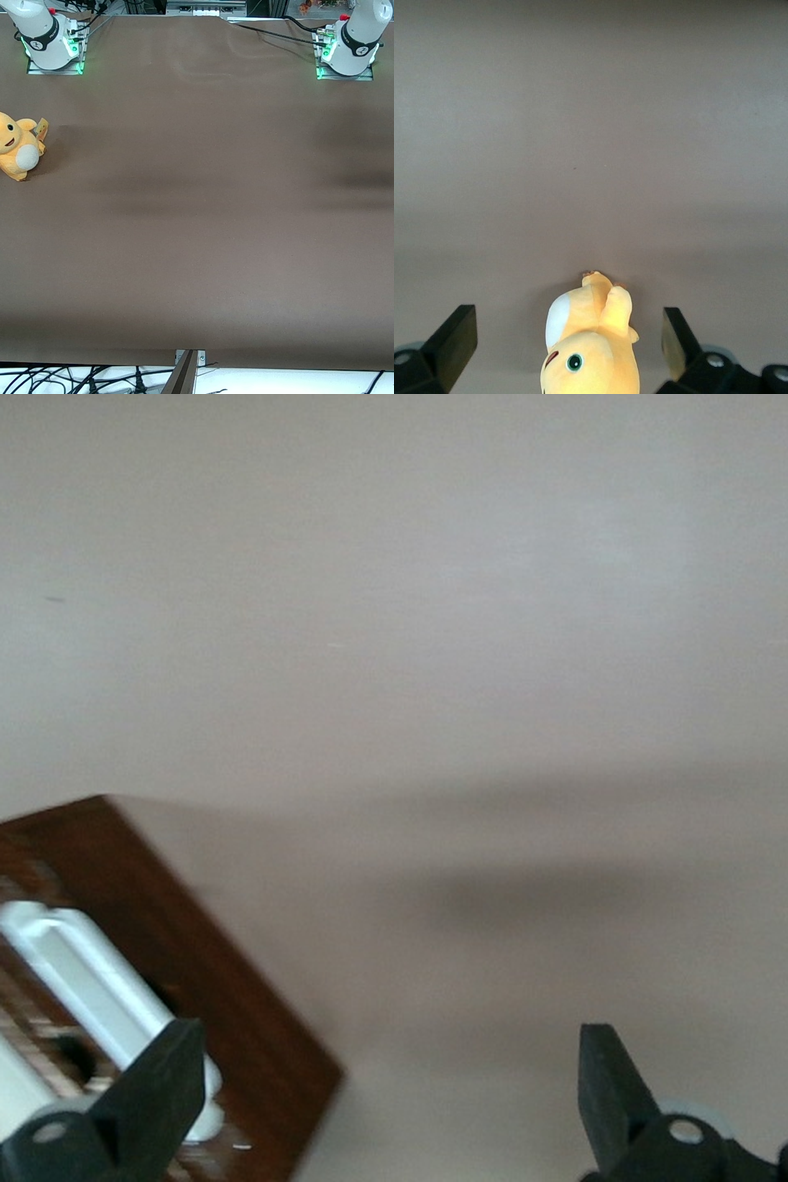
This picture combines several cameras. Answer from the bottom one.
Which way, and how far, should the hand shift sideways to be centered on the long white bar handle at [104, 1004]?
Left: 21.3 cm
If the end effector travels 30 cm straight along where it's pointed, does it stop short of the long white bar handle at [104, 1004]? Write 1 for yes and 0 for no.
0
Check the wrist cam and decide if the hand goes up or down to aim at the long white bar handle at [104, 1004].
Down
